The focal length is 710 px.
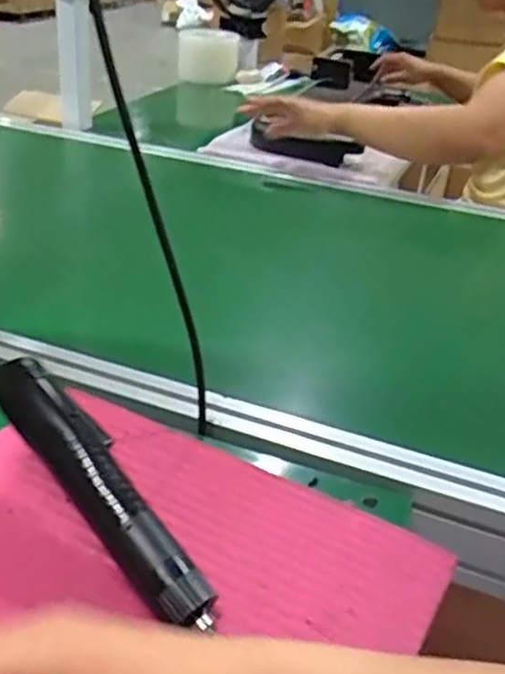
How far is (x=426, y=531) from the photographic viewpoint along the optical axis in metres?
0.533

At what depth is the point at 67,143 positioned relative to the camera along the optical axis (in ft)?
4.115

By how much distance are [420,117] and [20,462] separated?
0.775m

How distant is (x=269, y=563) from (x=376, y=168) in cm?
85.5

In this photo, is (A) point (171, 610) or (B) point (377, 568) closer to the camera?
(A) point (171, 610)

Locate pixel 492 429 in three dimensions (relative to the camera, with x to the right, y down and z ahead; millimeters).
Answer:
(406, 158, 1228)

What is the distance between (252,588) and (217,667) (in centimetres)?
14.6

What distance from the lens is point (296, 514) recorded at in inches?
18.49

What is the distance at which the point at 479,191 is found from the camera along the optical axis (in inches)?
52.30

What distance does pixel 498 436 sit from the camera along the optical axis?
1.235m

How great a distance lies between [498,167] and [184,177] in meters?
0.520

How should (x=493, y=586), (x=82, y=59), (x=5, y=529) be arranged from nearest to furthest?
(x=5, y=529), (x=493, y=586), (x=82, y=59)

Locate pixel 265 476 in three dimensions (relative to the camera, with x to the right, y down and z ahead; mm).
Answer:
(9, 99, 501)

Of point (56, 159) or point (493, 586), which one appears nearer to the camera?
point (493, 586)

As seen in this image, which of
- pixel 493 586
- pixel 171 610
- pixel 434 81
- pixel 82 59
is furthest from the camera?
pixel 434 81

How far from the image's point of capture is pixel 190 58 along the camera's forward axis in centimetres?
166.9

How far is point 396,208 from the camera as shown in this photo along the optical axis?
1.070 meters

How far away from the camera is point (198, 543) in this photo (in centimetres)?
44.1

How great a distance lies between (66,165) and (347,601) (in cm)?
106.9

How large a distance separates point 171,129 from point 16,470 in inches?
54.33

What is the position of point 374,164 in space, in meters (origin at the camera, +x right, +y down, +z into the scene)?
(0.191, -0.271, 1.145)

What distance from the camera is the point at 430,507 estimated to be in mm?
523

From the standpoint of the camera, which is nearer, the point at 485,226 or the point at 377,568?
the point at 377,568
